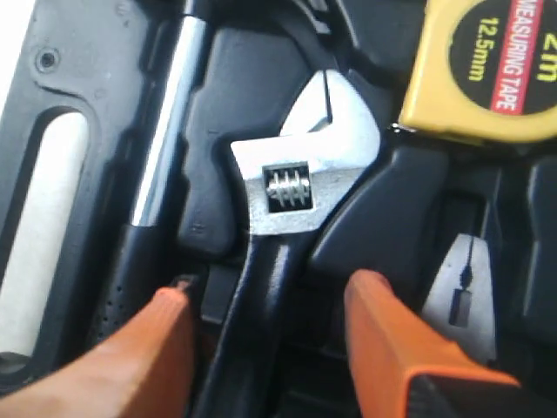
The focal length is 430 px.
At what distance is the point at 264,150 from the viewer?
14.5 cm

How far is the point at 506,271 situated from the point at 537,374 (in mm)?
34

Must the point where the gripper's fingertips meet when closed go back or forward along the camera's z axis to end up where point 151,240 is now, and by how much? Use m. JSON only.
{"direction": "forward", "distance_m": 0.029}

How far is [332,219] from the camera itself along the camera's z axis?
139mm

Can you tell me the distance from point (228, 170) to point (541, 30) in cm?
10.7

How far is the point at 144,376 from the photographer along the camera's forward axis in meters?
0.07

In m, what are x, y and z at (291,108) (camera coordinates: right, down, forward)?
(0.005, -0.029, 0.146)

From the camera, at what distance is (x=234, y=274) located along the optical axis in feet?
0.49

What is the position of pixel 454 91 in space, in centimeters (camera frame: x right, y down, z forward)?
(5.5, -3.1, 13.3)

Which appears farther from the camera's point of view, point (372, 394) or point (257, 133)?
point (257, 133)

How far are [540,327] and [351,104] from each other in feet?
0.29

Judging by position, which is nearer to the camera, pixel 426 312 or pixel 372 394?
pixel 372 394

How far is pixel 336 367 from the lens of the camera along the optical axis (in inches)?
5.55

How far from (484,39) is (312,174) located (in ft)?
0.22

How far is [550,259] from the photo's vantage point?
0.13 m

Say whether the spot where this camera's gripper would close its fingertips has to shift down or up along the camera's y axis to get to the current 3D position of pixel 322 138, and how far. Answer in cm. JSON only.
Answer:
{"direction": "up", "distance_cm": 5.0}

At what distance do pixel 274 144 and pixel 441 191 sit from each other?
56 millimetres

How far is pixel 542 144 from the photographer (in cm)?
13.2

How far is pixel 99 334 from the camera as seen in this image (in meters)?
0.15

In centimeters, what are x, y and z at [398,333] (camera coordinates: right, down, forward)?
(2.4, 2.8, 8.6)

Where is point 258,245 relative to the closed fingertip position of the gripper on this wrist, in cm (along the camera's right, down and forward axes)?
(-0.6, -1.4, 2.2)

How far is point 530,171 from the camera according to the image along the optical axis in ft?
0.43

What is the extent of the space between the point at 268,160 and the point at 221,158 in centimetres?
1.7

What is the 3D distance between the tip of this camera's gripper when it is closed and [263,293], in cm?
1.9

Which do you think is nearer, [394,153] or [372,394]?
[372,394]
